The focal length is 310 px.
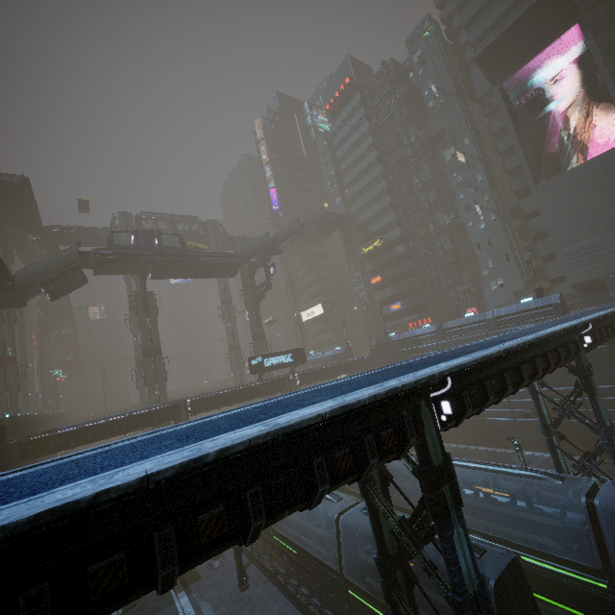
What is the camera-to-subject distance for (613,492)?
1523cm

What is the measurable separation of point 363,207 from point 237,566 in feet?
179

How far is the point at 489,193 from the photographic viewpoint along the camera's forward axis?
42.6 m

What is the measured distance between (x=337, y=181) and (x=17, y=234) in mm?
55659

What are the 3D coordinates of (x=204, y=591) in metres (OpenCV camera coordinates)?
(-6.77, 18.60, 20.14)

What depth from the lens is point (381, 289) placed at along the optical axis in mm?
56250

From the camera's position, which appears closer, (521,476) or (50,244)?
(521,476)

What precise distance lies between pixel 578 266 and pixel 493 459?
76.6 feet

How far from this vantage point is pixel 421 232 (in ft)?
170

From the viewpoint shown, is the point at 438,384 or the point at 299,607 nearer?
the point at 438,384

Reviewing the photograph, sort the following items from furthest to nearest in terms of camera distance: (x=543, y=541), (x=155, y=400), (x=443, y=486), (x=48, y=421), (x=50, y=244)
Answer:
1. (x=50, y=244)
2. (x=48, y=421)
3. (x=155, y=400)
4. (x=543, y=541)
5. (x=443, y=486)

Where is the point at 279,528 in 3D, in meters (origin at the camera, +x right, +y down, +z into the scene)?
(-2.07, 16.15, 22.42)

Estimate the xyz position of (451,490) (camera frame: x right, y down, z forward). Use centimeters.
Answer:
(380, 484, 813)

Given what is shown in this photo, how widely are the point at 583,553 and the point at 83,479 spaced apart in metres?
21.4

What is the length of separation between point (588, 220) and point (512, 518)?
32622 mm

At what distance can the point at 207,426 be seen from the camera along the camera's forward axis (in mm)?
6539

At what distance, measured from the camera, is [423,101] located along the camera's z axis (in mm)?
52750

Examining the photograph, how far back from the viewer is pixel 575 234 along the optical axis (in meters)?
34.4

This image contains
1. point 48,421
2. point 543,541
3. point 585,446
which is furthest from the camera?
point 48,421

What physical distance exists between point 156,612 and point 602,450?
89.3 feet

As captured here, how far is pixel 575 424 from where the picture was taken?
88.1 ft

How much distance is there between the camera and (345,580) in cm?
1599

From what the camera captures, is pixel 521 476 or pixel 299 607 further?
pixel 299 607
